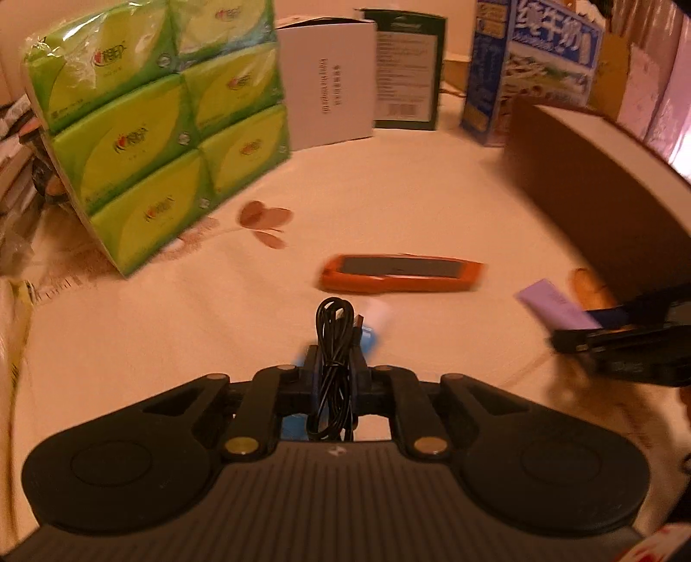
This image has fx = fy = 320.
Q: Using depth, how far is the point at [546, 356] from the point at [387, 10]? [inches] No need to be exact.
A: 18 in
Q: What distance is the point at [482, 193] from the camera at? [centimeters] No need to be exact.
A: 36 cm
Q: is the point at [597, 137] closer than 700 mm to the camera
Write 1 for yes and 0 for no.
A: 1
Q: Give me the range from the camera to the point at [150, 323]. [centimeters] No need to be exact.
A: 24 cm
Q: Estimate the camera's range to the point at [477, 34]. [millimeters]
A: 370 mm
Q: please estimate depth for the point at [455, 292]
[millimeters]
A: 261 mm
